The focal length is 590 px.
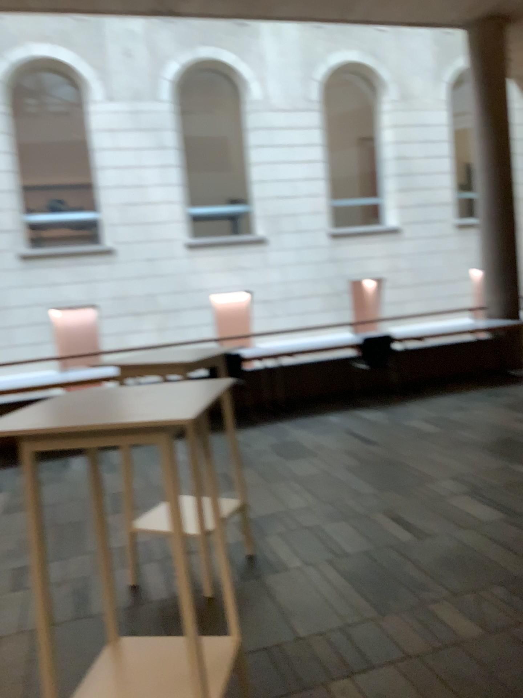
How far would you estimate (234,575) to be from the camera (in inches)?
120

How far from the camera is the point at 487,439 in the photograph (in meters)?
4.94

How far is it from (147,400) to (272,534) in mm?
2040

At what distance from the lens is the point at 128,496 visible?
97.4 inches

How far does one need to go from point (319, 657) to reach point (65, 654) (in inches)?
41.8

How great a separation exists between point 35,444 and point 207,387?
513mm

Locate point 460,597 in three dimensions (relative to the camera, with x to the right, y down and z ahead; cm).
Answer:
(89, 112, 264)

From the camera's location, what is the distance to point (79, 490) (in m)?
4.48

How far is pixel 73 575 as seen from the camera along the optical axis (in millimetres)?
3211

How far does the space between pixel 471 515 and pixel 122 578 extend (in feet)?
6.65

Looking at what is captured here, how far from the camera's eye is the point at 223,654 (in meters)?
1.92

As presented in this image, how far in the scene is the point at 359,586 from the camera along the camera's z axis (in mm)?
2818

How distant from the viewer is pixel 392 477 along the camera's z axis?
4.27m

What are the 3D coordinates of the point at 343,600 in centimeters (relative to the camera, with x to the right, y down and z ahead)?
(37, 117, 272)

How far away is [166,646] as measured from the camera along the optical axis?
1997mm

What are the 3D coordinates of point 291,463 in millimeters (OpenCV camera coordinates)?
(238, 957, 4836)

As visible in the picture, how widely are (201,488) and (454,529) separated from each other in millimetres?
1958
